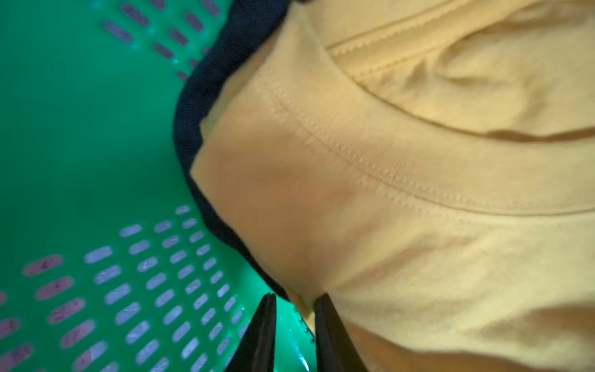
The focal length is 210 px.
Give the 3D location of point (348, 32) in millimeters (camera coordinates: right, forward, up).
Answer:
(17, 67, 46)

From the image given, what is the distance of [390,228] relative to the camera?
0.277 ft

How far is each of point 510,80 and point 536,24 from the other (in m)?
0.015

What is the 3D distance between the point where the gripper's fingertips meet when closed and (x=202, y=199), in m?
0.064

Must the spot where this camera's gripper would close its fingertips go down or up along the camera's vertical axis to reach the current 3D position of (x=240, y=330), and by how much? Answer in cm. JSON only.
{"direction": "down", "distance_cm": 2.1}

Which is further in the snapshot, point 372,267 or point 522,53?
point 372,267

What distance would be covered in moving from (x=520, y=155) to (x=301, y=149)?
75mm

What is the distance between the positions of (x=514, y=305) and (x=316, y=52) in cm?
12.2

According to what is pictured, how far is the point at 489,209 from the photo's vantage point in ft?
0.245

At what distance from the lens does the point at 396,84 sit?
0.072 meters

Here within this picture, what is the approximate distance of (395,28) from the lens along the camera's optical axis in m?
0.065

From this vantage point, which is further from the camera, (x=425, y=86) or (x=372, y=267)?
(x=372, y=267)

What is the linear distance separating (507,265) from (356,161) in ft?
0.225

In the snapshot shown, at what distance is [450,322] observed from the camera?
0.090m

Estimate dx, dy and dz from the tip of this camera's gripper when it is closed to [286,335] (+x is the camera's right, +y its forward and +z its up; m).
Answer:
(-0.005, 0.029, -0.034)

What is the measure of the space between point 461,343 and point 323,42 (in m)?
0.130

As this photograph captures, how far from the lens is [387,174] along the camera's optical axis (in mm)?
80

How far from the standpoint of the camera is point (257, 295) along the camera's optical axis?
0.395 feet

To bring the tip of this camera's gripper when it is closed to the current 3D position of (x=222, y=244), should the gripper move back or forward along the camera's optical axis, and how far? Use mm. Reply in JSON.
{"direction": "forward", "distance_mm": 18}

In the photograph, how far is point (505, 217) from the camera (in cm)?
7.5

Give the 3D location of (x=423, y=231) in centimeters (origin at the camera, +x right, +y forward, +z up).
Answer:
(5.1, 8.3, -1.7)

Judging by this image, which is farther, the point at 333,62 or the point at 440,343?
the point at 440,343

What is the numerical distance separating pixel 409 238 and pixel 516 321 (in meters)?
0.056

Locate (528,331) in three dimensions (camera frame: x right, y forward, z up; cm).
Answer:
(9.5, 8.5, -5.6)

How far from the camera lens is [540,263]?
7.7 centimetres
